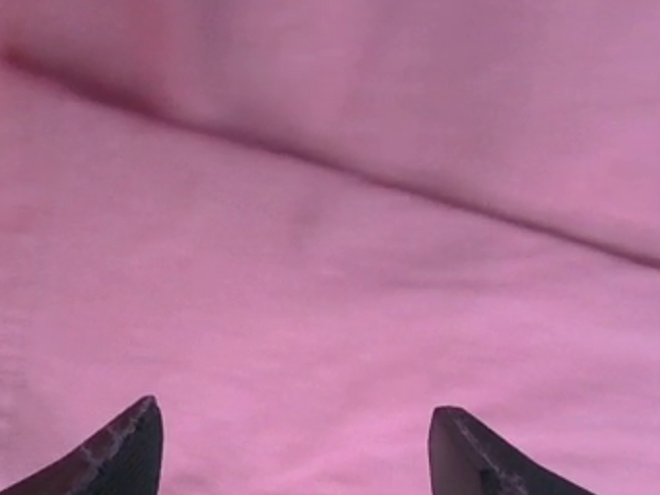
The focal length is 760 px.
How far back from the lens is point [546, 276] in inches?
~8 inches.

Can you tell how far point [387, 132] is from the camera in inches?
~8 inches.

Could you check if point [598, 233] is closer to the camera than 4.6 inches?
No.

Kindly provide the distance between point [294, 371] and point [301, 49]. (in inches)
~4 inches.

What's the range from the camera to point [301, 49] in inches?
~7 inches.

